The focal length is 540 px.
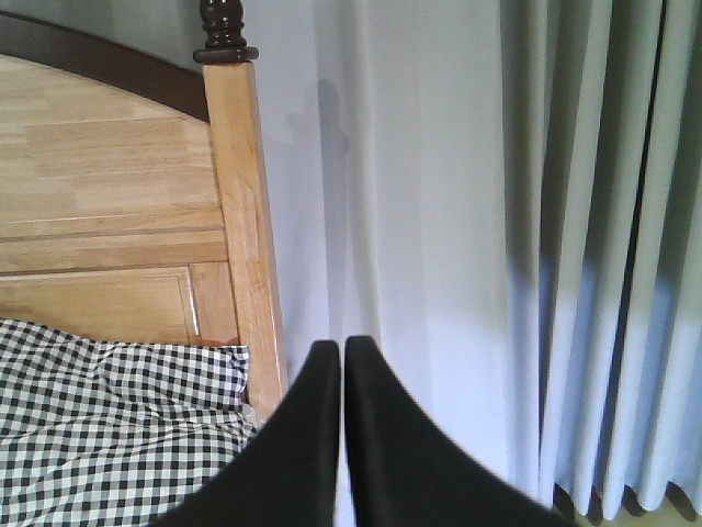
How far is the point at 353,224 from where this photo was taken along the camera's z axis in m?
0.94

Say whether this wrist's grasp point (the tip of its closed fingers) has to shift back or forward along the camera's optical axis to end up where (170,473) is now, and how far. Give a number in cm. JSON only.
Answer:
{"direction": "forward", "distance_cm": 58.3}

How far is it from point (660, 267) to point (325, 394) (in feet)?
3.90

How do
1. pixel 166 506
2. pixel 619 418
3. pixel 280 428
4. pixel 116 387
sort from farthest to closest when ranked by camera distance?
1. pixel 619 418
2. pixel 116 387
3. pixel 166 506
4. pixel 280 428

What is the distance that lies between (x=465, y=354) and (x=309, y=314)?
0.29m

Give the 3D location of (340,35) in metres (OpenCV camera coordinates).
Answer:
(-0.002, -0.326, 0.868)

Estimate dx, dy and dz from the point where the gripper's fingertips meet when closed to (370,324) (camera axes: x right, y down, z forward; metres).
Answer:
(0.049, 0.115, 0.824)

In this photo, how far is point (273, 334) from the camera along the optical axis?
2.910 ft

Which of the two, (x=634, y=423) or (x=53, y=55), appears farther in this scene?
(x=634, y=423)

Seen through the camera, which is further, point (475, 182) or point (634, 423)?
point (634, 423)

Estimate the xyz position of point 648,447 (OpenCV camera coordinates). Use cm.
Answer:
(66.4, 44.8, 119.4)

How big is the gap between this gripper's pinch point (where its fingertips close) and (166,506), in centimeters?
66.1

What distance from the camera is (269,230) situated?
2.833ft

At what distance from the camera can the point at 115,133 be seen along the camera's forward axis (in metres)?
0.81

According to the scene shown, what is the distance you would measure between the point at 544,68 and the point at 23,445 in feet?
3.14

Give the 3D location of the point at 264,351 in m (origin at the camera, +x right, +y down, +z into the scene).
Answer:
(-0.126, 0.182, 0.894)

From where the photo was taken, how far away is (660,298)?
3.612 ft

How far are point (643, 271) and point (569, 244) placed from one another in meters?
0.15

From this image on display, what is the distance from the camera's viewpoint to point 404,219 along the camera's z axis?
3.026 feet

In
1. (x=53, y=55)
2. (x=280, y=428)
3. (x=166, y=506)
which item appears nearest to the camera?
(x=280, y=428)

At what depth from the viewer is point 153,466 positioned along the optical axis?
0.71m

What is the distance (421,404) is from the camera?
1.00 meters

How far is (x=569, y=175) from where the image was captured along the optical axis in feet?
3.22

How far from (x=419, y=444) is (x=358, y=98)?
827mm

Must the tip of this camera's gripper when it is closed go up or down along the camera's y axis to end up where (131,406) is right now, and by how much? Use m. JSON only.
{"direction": "down", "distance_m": 0.218}

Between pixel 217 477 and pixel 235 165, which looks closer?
pixel 217 477

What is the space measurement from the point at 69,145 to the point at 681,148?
105.4 centimetres
